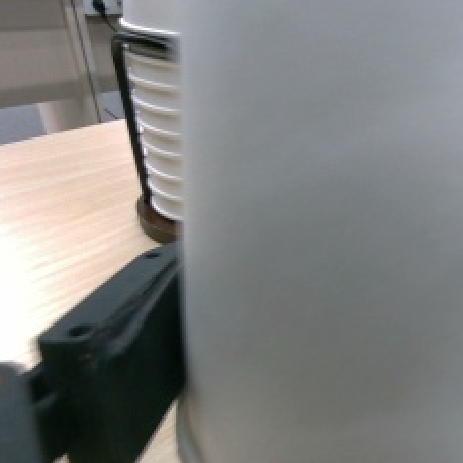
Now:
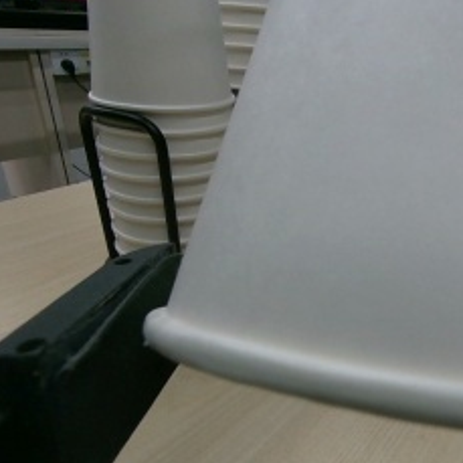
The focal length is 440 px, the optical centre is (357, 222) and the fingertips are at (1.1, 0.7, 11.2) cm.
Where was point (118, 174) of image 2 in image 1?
[151, 108]
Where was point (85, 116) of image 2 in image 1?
[118, 44]
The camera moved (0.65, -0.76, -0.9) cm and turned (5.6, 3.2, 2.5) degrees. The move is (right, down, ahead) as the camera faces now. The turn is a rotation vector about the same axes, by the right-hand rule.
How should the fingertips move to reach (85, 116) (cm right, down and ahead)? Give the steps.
Same point in image 1: (118, 44)
Lens distortion: small
Without the rotation = (118, 44) rotated by (-5.6, -3.2, -2.5) degrees = (87, 98)
Shift in y = 98 - 116 = -18 px
Pixels from centre = 98 - 222 = -124 px
Depth = (focal length * move down - pixels from centre * move ahead) / shift = (440 * (-0.76) - (-124) * (-0.9)) / (-18) = (-334.4 - 111.6) / (-18) = -446 / (-18) = 24.8 cm
Right of the camera ≈ -15.5 cm
Down from the camera ≈ -6.1 cm
From the fingertips = (right, down, depth) - fingertips = (-15.5, -6.1, 24.8) - (1.1, 0.7, 11.2) = (-16.6, -6.8, 13.6) cm
If I closed now, would that point be between the fingertips? no
